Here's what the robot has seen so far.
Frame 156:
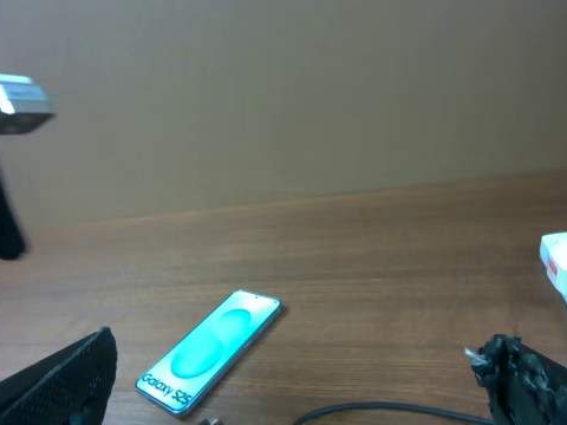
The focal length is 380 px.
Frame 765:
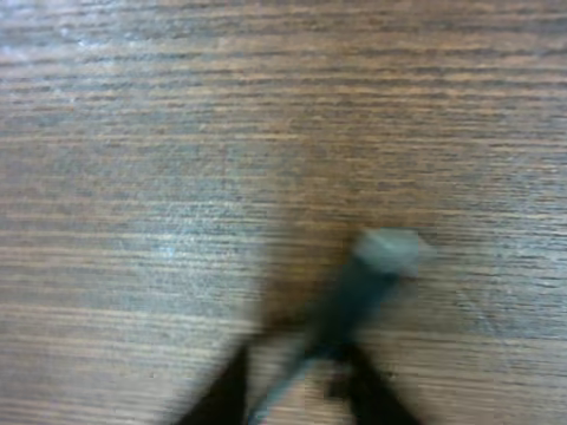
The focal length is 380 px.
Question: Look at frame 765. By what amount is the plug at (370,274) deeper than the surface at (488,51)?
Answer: 26 mm

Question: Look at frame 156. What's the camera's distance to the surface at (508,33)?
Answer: 477 mm

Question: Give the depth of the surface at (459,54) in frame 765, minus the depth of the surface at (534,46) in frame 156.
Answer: -416 mm

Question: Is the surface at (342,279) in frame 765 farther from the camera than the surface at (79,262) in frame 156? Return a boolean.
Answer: false

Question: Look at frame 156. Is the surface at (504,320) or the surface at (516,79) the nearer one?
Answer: the surface at (504,320)

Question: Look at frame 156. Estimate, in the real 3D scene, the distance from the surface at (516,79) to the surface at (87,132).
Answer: 697 mm

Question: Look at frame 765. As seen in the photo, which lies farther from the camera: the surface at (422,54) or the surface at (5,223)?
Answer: the surface at (5,223)

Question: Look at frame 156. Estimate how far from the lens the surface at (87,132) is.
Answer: 699 mm

